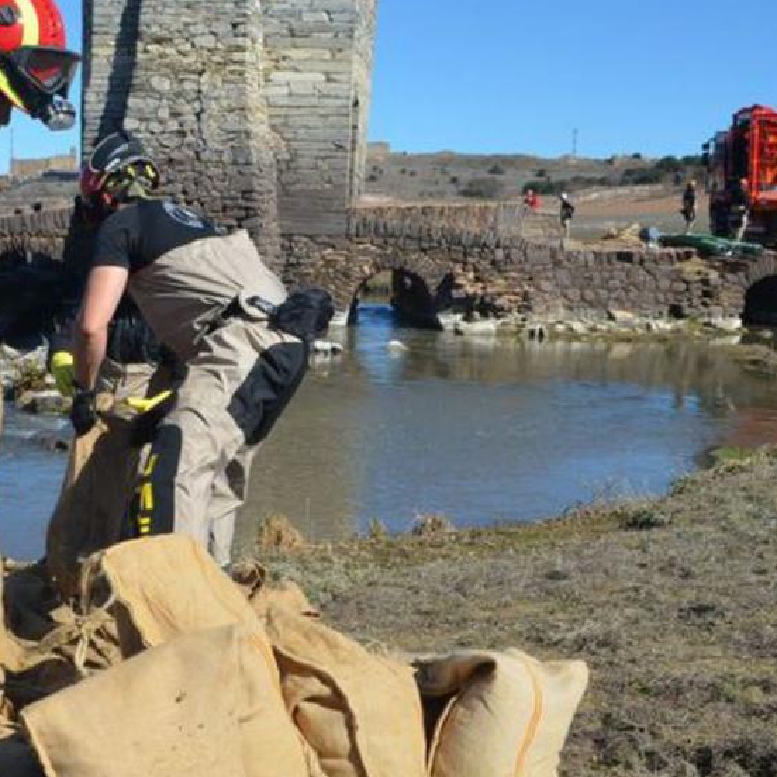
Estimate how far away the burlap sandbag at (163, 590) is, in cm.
312.7
